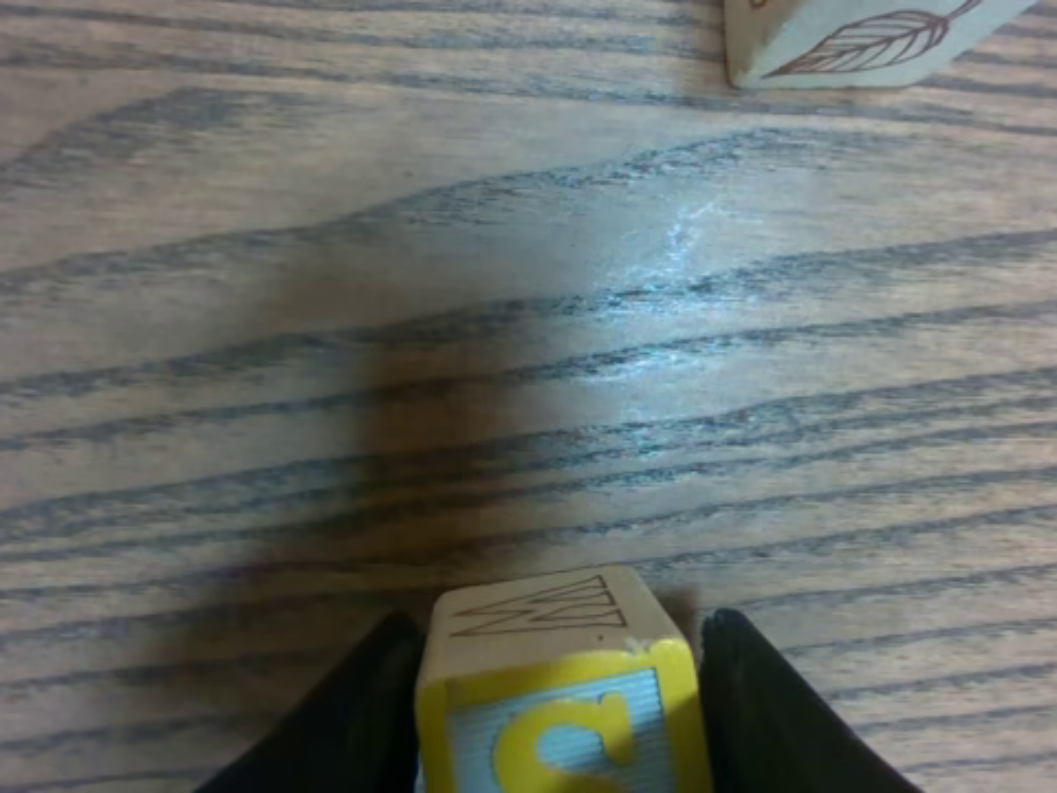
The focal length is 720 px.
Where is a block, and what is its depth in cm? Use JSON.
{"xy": [558, 675], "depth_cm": 7.5}
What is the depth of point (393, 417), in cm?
10.1
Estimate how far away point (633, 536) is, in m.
0.104
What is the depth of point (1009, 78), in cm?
10.8
